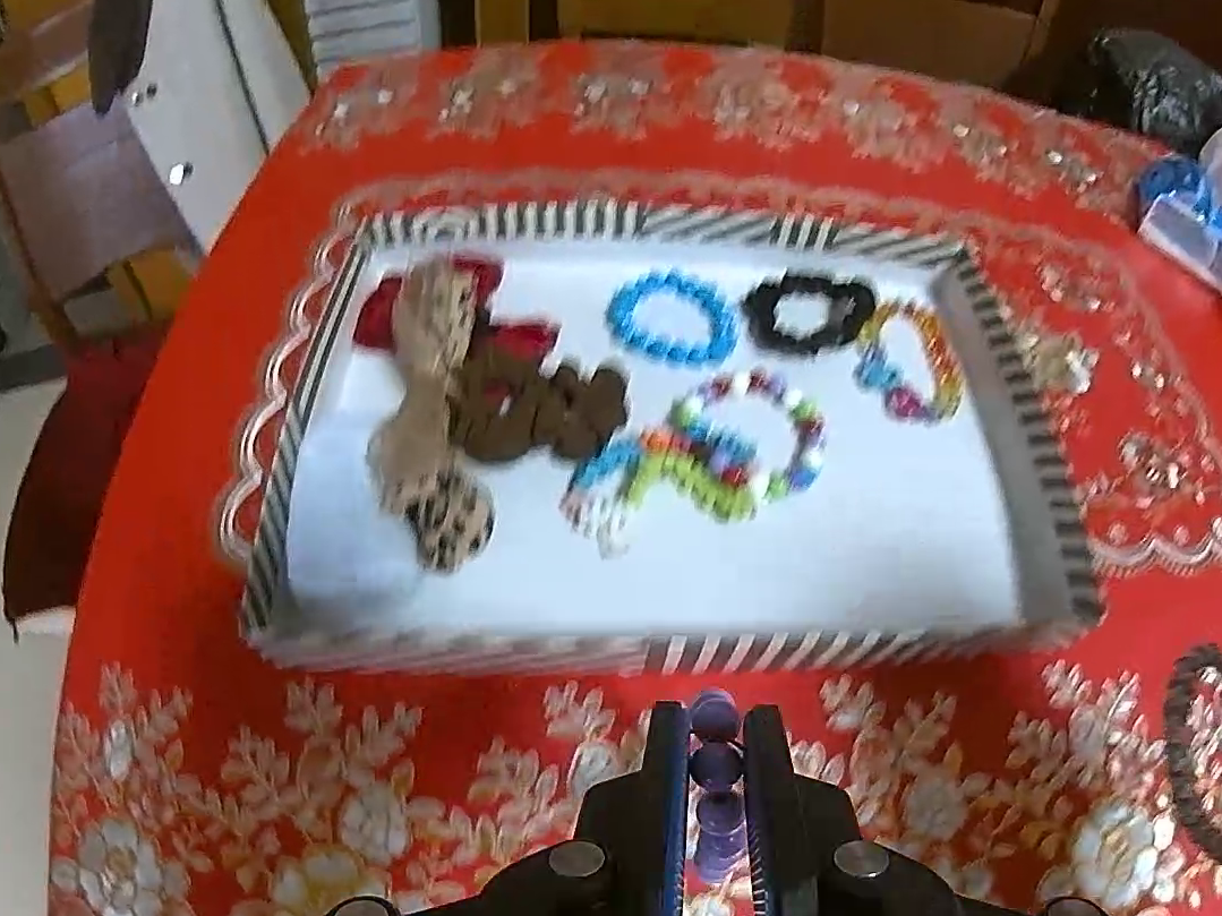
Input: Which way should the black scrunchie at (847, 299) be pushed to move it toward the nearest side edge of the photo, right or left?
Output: right
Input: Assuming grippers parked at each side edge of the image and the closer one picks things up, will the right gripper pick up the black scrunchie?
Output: yes
